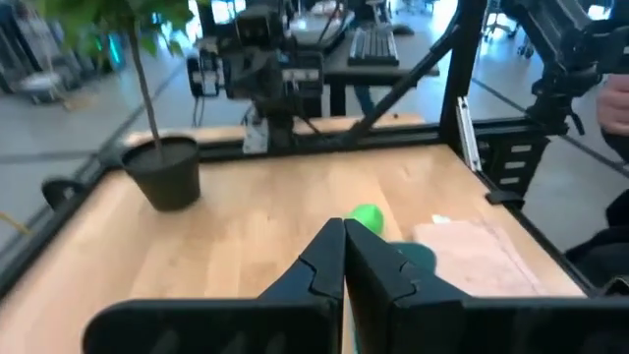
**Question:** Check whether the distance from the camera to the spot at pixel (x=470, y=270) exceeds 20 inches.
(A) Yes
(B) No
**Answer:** B

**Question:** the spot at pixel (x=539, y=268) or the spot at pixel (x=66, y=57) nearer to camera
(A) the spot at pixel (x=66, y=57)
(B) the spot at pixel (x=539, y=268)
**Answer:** B

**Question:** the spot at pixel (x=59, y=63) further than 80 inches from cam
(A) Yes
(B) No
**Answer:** A

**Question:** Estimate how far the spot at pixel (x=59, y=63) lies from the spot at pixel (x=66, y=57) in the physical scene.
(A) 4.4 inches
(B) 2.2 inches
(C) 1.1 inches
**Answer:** A

